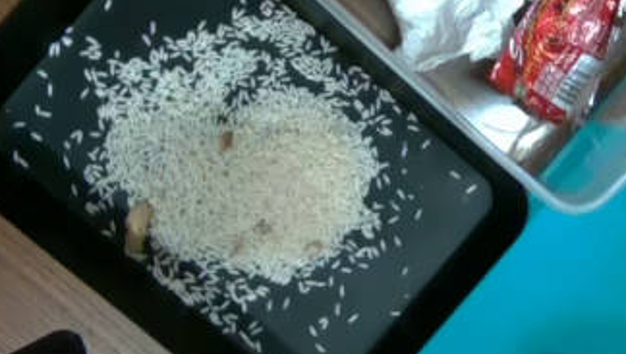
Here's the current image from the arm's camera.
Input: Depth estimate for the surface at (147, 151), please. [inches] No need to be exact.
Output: 14
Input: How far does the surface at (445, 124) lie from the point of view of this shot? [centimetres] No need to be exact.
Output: 35
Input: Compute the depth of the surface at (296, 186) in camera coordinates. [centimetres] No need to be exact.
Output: 36
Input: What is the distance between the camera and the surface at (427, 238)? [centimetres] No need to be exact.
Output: 36
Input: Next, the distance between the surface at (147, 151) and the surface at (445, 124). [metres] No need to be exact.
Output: 0.17
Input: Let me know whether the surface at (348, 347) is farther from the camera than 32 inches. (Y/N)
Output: N
